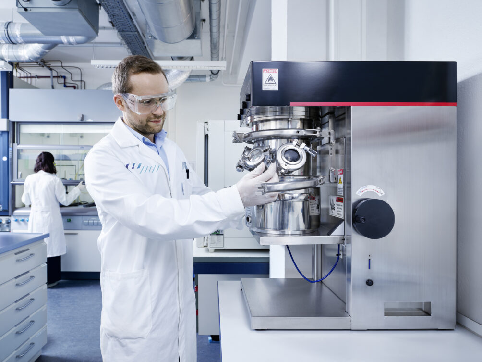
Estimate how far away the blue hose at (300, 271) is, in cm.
114.3
